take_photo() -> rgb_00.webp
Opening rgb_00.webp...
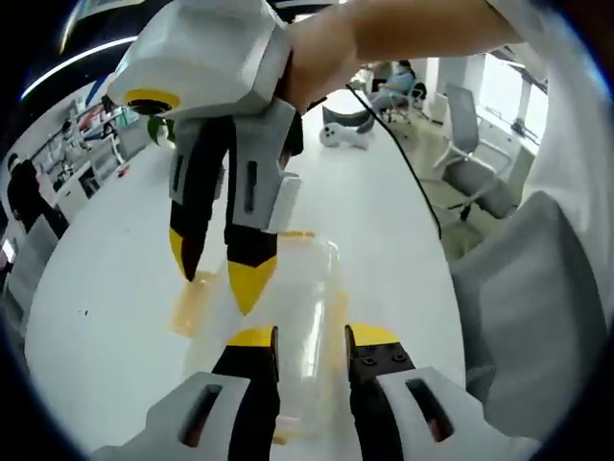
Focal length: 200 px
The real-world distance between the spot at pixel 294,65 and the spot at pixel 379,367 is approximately 5.7 inches.
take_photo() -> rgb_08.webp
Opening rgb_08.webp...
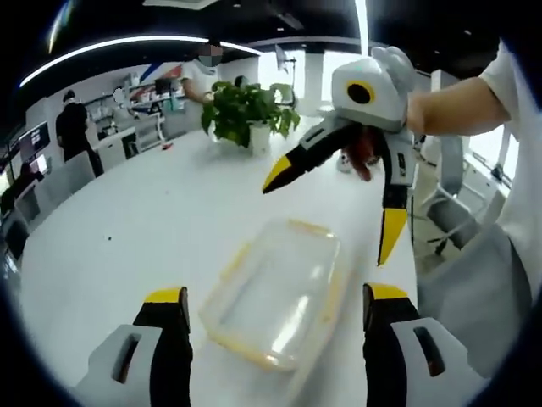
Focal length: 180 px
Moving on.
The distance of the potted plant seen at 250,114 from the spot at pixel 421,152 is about 191.0 inches.
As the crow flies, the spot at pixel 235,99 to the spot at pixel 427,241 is 69.2 inches.
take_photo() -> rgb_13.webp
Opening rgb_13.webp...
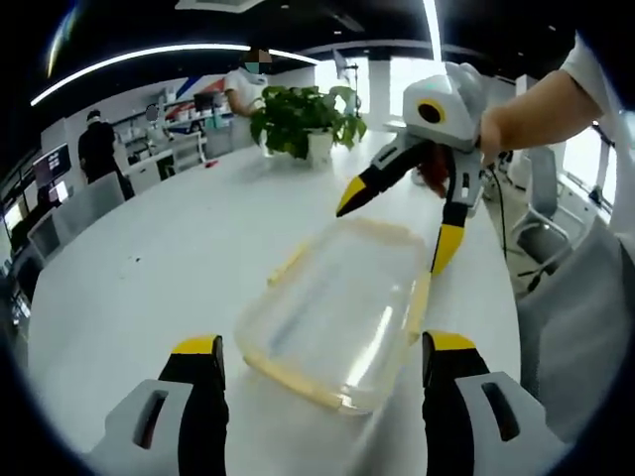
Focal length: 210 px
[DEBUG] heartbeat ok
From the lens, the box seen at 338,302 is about 8.8 inches away.
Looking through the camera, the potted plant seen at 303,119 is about 20.8 inches away.
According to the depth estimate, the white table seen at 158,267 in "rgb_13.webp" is 10.6 inches from the camera.
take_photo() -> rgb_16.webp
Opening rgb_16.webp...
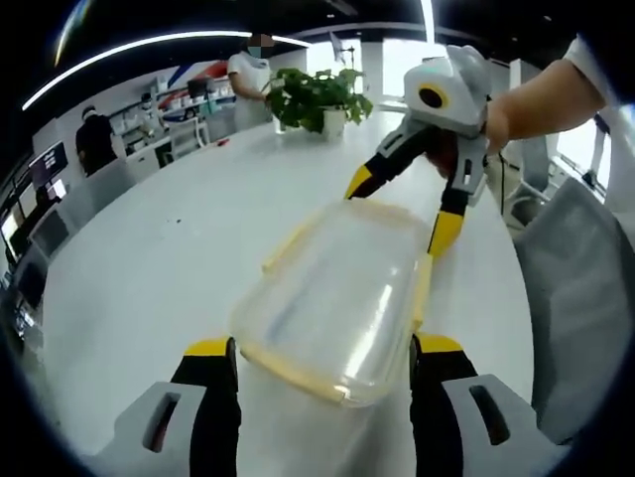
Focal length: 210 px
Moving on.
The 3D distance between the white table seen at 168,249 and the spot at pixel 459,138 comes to 16.4 inches.
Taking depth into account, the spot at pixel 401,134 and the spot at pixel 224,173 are 18.6 inches apart.
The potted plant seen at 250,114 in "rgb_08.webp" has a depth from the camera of 21.6 inches.
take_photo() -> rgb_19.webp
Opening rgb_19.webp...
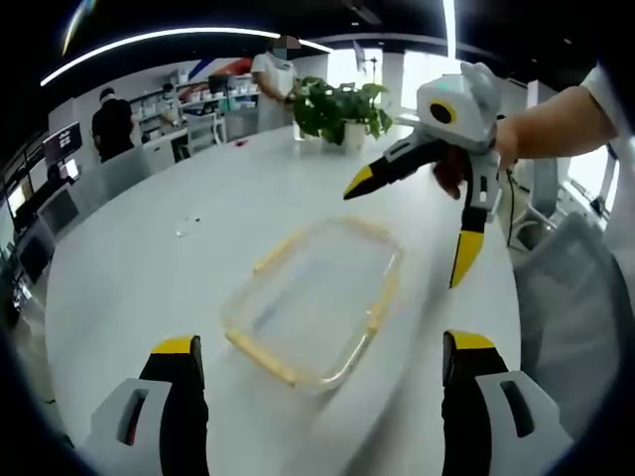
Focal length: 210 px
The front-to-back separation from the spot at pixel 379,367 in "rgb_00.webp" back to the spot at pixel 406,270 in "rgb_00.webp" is 7.0 inches.
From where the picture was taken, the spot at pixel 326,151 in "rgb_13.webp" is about 23.4 inches away.
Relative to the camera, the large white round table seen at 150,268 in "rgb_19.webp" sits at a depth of 10.3 inches.
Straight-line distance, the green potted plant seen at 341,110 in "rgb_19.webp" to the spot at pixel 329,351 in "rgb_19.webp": 26.0 inches.
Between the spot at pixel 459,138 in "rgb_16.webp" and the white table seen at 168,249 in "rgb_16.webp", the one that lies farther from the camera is the white table seen at 168,249 in "rgb_16.webp".
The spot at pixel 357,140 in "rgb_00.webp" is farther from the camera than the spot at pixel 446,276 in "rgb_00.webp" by 10.3 inches.
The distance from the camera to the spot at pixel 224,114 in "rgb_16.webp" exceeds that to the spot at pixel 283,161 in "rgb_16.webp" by 59.0 inches.
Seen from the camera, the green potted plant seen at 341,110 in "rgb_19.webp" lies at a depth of 23.2 inches.
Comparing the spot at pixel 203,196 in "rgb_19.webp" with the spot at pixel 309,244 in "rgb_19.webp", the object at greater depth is the spot at pixel 203,196 in "rgb_19.webp".
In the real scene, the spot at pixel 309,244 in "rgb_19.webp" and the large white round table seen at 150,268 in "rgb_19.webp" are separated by 10.9 inches, point to point.
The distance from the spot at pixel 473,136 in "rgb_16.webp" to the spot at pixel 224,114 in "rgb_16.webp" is 107.1 inches.
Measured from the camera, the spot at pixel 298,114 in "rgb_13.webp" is 20.0 inches away.
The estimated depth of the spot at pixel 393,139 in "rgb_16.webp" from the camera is 8.1 inches.
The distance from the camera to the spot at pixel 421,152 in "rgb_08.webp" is 132.1 inches.
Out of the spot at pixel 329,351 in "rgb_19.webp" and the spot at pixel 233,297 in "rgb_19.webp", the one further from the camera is the spot at pixel 233,297 in "rgb_19.webp".
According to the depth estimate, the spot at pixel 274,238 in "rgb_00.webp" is 4.4 inches from the camera.
